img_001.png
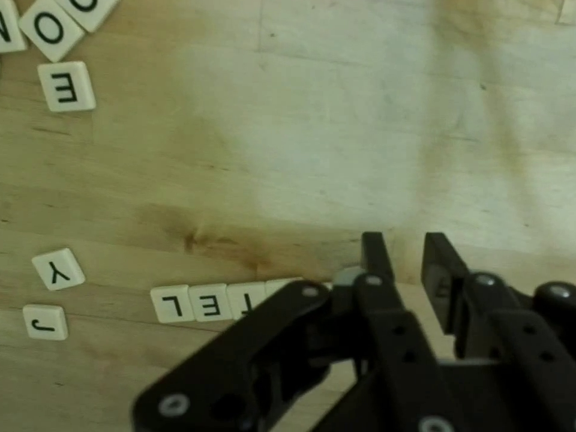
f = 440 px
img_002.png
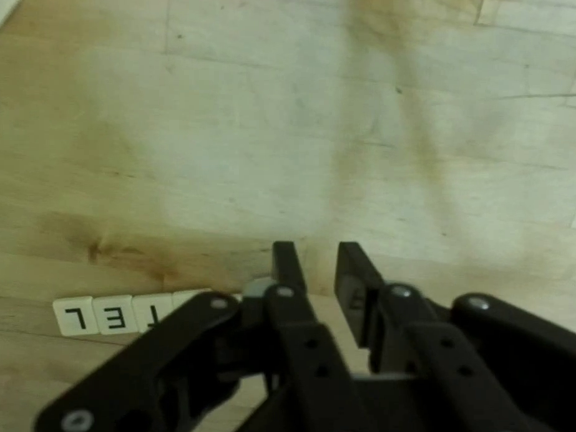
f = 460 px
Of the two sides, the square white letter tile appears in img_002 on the left.
